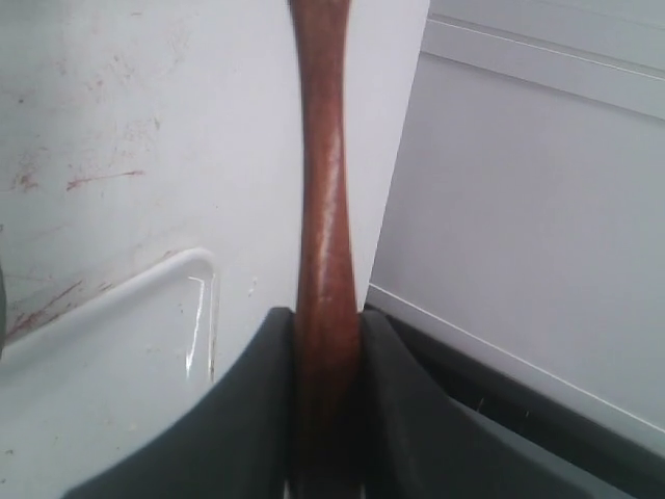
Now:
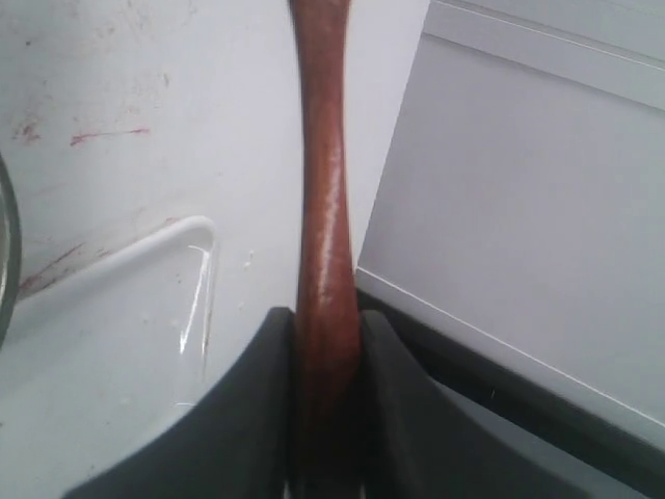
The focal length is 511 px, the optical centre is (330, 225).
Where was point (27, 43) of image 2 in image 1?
[20, 101]
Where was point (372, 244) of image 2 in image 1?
[388, 263]
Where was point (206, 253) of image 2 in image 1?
[206, 283]
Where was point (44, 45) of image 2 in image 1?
[36, 102]
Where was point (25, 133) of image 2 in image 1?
[22, 182]
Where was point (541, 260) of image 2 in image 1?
[559, 273]
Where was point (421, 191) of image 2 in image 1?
[434, 209]
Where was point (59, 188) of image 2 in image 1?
[57, 230]
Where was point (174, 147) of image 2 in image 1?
[168, 184]
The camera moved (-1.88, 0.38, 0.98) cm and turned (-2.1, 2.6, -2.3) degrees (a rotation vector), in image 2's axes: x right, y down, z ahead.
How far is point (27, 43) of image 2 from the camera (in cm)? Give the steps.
In image 1: (20, 101)
Lens distortion: small
With the camera's turn undone = (20, 101) rotated by (2.1, -2.6, 2.3) degrees = (-10, 64)
Disparity in x = -10 - 27 = -37 px
Pixels from centre = -10 - 330 = -340 px
Depth = (focal length * move right - pixels from centre * move ahead) / disparity = (511 * (-1.88) - (-340) * 0.98) / (-37) = (-960.68 - (-333.2)) / (-37) = -627.48 / (-37) = 17.0 cm
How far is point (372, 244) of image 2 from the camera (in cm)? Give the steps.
In image 1: (388, 263)
Lens distortion: small
With the camera's turn undone = (388, 263) rotated by (2.1, -2.6, 2.3) degrees = (363, 246)
Disparity in x = 363 - 372 = -9 px, too small to triangulate
Depth by eye ≈ 112.3 cm
